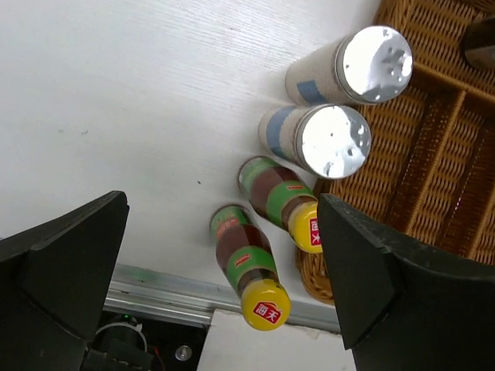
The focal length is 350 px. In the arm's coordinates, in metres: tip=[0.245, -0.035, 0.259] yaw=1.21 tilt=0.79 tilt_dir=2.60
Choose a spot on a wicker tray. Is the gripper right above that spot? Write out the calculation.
Wicker tray: pixel (416, 177)
Going straight down, the gripper lands at: (190, 153)
Gap right in the image ~ 0.256 m
Gap up in the image ~ -0.028 m
Image right, in the arm's axes = (cos(yaw), sin(yaw)) = (cos(1.21), sin(1.21)) = (0.353, 0.936)
Image up, in the arm's axes = (-sin(yaw), cos(yaw)) = (-0.936, 0.353)
Move = gap right * image right + gap up * image up = 0.256 * (0.353, 0.936) + (-0.028) * (-0.936, 0.353) = (0.117, 0.230) m
Goal = tip + move = (0.245, -0.035) + (0.117, 0.230) = (0.362, 0.195) m
Distance to move = sqrt(0.117**2 + 0.230**2) = 0.258 m
Lined up (within 0.02 m)? 0.258 >= 0.02, so no
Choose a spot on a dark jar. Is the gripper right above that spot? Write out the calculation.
Dark jar: pixel (493, 41)
Going straight down, the gripper lands at: (190, 153)
Gap right in the image ~ 0.325 m
Gap up in the image ~ 0.122 m
Image right, in the arm's axes = (cos(yaw), sin(yaw)) = (cos(1.21), sin(1.21)) = (0.353, 0.936)
Image up, in the arm's axes = (-sin(yaw), cos(yaw)) = (-0.936, 0.353)
Move = gap right * image right + gap up * image up = 0.325 * (0.353, 0.936) + 0.122 * (-0.936, 0.353) = (0.001, 0.347) m
Goal = tip + move = (0.245, -0.035) + (0.001, 0.347) = (0.246, 0.312) m
Distance to move = sqrt(0.001**2 + 0.347**2) = 0.347 m
Lined up (within 0.02 m)? 0.347 >= 0.02, so no
